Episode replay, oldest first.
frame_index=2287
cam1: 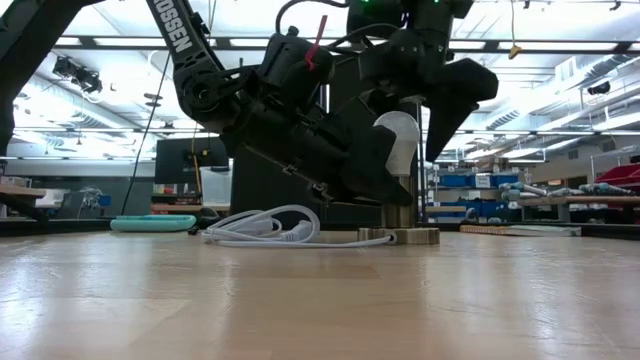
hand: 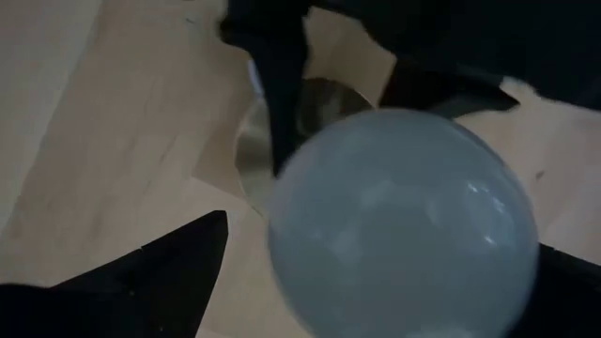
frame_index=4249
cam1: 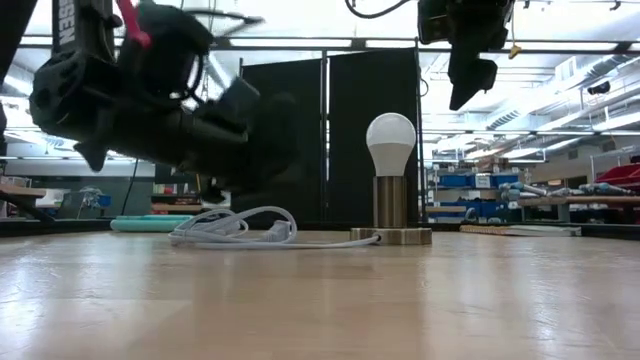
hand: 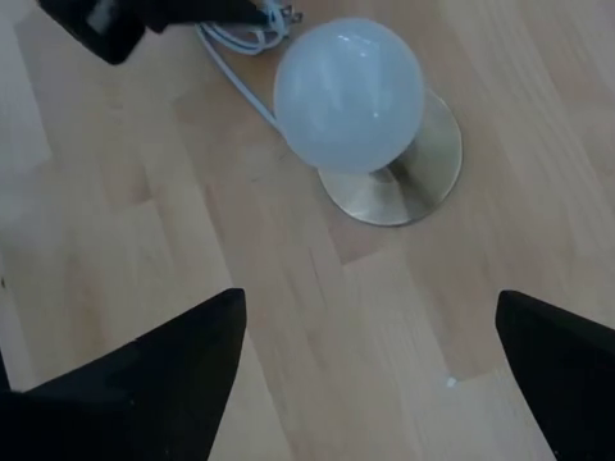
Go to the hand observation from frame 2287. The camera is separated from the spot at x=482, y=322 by 0.062 meters.
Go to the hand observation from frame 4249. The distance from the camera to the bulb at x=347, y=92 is 0.153 meters.
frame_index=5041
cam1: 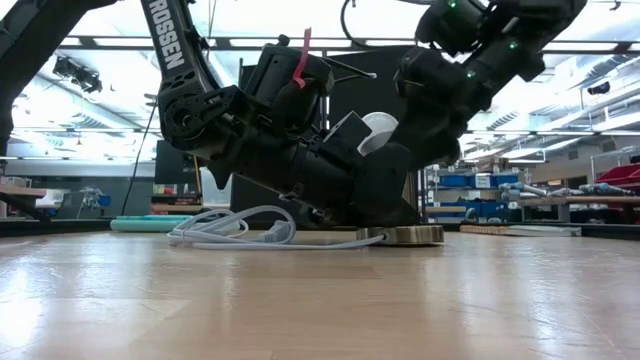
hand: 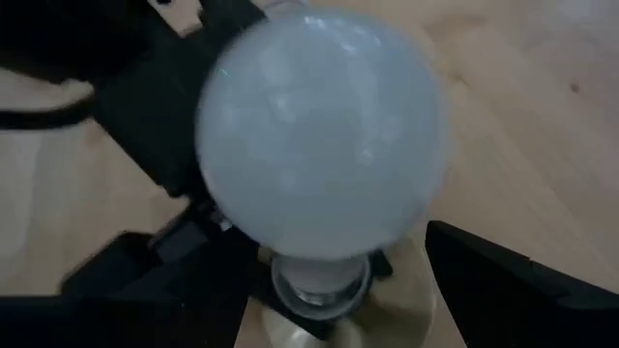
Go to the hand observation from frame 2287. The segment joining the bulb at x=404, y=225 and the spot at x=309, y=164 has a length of 0.024 meters.
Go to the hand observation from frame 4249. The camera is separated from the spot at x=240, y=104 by 0.328 meters.
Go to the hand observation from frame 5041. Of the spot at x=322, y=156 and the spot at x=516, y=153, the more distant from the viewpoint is the spot at x=516, y=153.
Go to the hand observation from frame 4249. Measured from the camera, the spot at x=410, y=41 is 0.288 meters away.
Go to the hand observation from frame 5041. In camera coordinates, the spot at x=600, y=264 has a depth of 0.162 meters.
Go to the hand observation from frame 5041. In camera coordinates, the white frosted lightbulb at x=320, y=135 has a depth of 0.066 meters.
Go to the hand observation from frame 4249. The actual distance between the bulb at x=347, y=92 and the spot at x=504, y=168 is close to 0.160 meters.
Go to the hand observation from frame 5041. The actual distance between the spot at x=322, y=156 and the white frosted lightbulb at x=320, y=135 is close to 0.004 meters.
